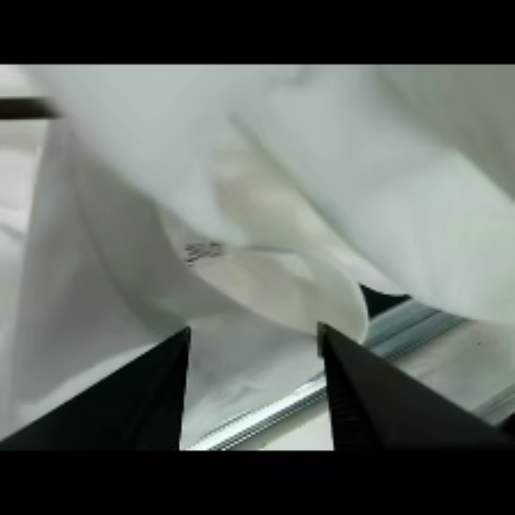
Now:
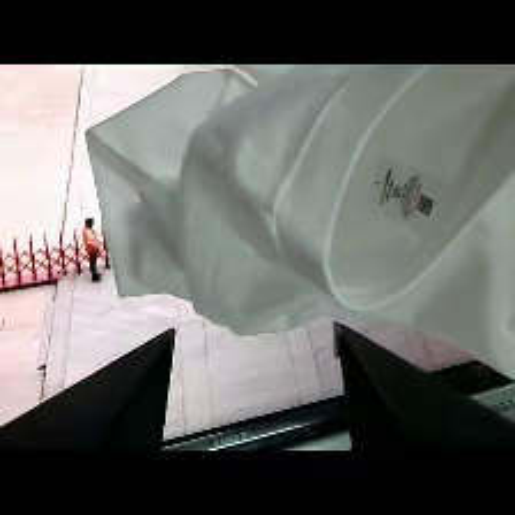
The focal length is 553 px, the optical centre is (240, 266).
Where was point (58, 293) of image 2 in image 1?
out of view
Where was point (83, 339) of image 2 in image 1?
out of view
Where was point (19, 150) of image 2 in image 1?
out of view
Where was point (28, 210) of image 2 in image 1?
out of view
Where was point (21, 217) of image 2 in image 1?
out of view
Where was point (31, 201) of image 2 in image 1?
out of view
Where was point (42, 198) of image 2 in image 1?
out of view
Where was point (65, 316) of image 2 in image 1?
out of view
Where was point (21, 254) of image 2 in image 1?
out of view
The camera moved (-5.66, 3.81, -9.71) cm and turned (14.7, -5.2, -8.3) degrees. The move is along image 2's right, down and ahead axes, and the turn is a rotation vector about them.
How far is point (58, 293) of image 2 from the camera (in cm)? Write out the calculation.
Match in image 1: out of view, so can't triangulate
Depth: about 35.8 cm
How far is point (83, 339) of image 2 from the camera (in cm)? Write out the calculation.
Match in image 1: out of view, so can't triangulate
Depth: about 36.0 cm
